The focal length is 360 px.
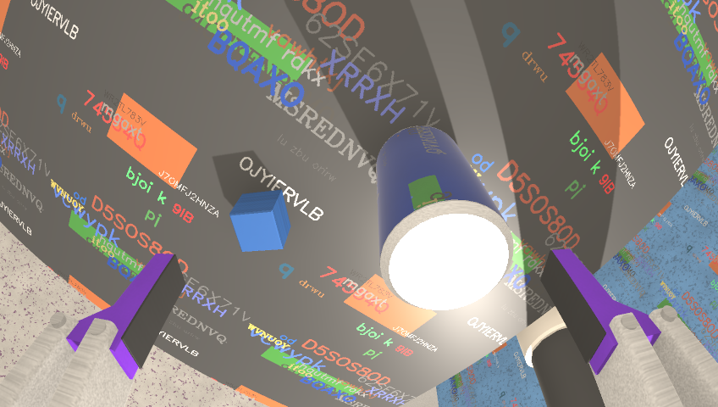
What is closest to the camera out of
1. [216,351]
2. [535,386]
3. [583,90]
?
[583,90]

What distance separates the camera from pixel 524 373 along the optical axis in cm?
59.2

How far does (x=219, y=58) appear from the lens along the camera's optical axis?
23.3 cm

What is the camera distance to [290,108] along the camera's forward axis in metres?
0.251

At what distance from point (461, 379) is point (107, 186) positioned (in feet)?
2.481

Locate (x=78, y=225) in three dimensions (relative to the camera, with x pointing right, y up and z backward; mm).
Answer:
(-308, -25, -309)

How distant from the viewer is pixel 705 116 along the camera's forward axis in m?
0.230

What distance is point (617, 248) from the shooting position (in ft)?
0.999

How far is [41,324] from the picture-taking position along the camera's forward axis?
365 mm

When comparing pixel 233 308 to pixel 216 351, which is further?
pixel 216 351

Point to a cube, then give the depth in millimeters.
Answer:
(261, 220), 256 millimeters

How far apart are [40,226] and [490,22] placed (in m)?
0.511

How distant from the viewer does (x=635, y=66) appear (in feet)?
0.718

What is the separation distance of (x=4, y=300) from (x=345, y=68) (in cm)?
58.2

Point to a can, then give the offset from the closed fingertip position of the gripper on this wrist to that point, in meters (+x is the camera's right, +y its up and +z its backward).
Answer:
(437,223), offset (0.033, 0.011, -0.055)

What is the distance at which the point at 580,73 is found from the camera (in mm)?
227

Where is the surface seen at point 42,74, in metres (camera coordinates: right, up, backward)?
(-0.298, 0.122, -0.229)

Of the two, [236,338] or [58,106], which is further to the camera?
[236,338]

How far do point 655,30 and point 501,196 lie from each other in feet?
0.674
